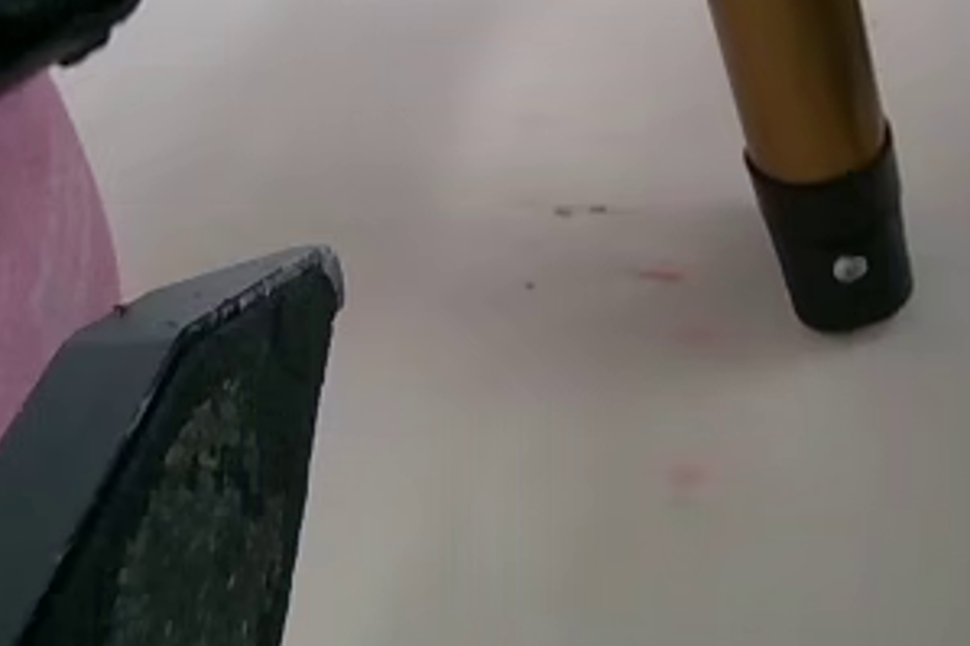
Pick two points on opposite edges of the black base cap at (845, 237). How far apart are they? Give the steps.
True span ≈ 2.6 cm
Edge pixels: (777, 252), (904, 225)
Apparent span = √((904 - 777)² + (252 - 225)²) = 130 px
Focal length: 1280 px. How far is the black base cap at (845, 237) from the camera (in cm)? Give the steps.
Depth = focal length × true span / apparent span = 1280 × 2.6 / 130 = 25.6 cm
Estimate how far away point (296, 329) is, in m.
0.09
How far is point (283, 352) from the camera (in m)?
0.09
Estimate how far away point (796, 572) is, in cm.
21.9
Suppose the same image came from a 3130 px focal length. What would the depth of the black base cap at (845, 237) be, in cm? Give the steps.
Depth = focal length × true span / apparent span = 3130 × 2.6 / 130 = 62.6 cm
